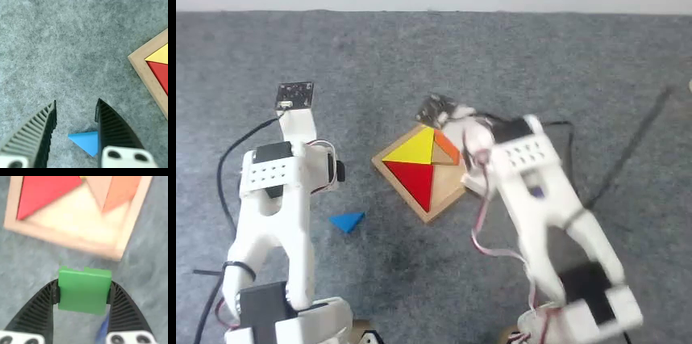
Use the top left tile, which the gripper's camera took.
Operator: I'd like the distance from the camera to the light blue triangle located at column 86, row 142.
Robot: ~6.4 inches
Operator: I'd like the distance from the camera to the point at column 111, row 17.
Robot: ~6.1 inches
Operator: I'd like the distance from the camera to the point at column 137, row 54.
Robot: ~6.0 inches
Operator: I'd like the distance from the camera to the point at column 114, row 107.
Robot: ~6.6 inches
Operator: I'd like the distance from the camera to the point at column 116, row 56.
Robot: ~6.3 inches
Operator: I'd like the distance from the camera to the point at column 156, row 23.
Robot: ~6.3 inches
